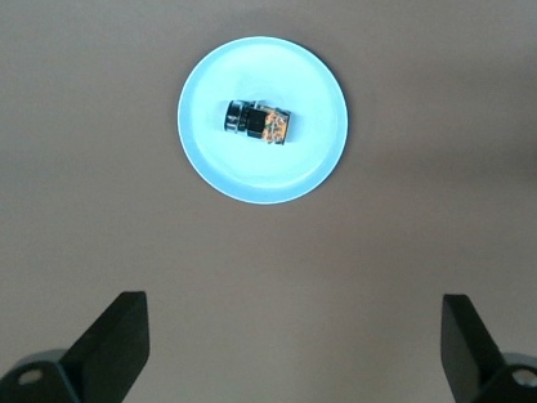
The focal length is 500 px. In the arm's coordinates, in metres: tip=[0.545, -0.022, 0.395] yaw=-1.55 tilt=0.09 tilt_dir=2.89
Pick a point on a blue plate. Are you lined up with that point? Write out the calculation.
Blue plate: at (268, 70)
Spot straight below the gripper: (325, 124)
Offset right in the image ≈ -0.061 m
Offset up in the image ≈ 0.062 m
Image right, in the arm's axes = (cos(yaw), sin(yaw)) = (cos(-1.55), sin(-1.55)) = (0.021, -1.000)
Image up, in the arm's axes = (-sin(yaw), cos(yaw)) = (1.000, 0.021)
Move = offset right × image right + offset up × image up = -0.061 × (0.021, -1.000) + 0.062 × (1.000, 0.021) = (0.061, 0.062) m
Goal = tip + move = (0.545, -0.022) + (0.061, 0.062) = (0.606, 0.040) m
Length of the move = √(0.061² + 0.062²) = 0.087 m
Lined up (within 0.02 m)? 0.087 ≥ 0.02, so no
